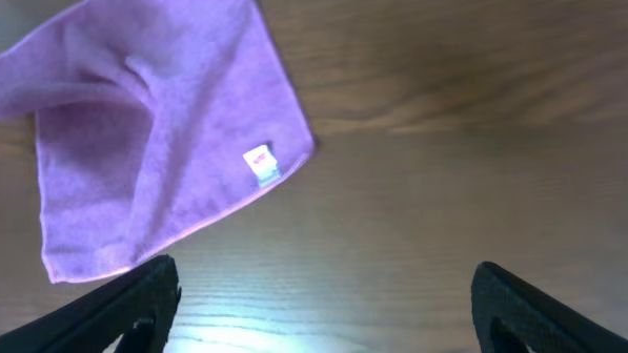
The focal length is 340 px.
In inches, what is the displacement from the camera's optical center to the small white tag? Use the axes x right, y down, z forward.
(-2.3, -0.2, 12.1)
